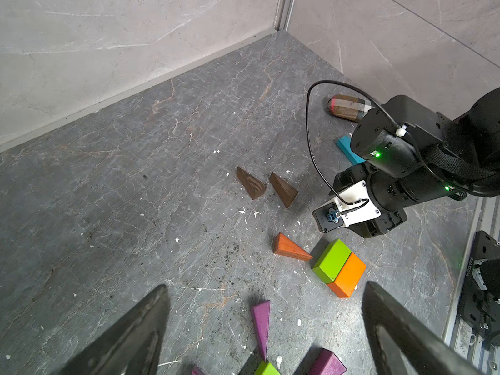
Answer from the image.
[request] Report the distance the green brick at [331, 262] lies ahead of the fingertips along the gripper's heading. I need it in centimeters. Roughly is fine.
[reply] 18 centimeters more.
[request] Where does the green brick at [331, 262] sit, left or right, with respect to the gripper?
[reply] Right, judging by the image.
